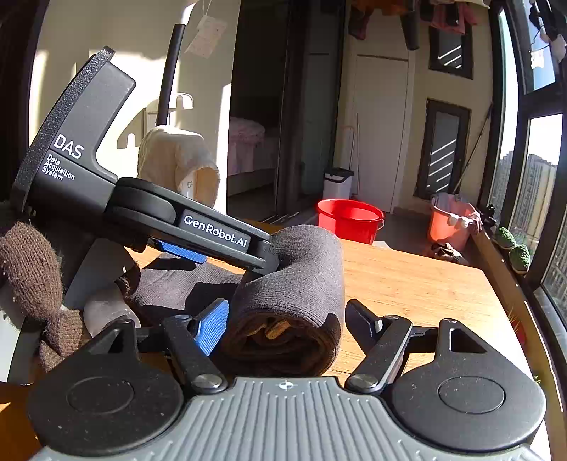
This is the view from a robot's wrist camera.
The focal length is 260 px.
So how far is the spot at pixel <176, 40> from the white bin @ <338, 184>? Approximately 169.8 cm.
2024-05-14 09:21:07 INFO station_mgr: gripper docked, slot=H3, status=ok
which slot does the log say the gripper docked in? The gripper docked in slot H3.
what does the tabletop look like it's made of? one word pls Wood
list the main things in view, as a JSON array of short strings ["rolled grey cloth", "table", "black gripper jaws", "handheld gripper", "gloved hand", "red bucket", "white bin", "windows", "green shoes", "hanging clothes"]
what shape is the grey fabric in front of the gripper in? a rolled-up cylinder
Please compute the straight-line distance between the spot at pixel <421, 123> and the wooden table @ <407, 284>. Approximately 234.4 cm.
